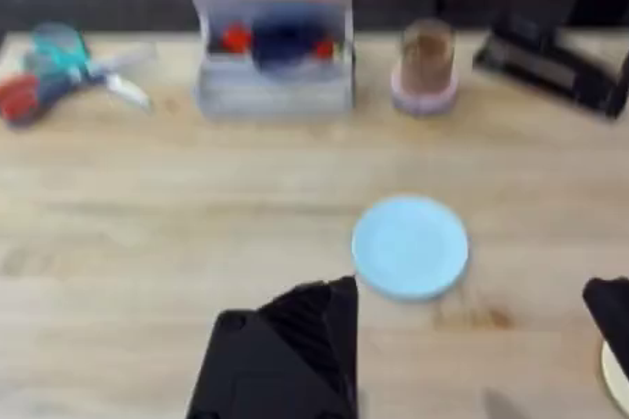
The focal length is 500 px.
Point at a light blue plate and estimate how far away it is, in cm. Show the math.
Location: (412, 247)
Opposite edges: (351, 249), (467, 249)
Size in the image = 467 - 351 = 116 px
Physical size ≈ 11.5 cm
Depth = focal length × physical size / size in the image = 500 × 11.5 / 116 = 49.6 cm
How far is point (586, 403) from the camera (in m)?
0.432
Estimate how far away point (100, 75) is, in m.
0.638
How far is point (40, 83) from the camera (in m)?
0.623
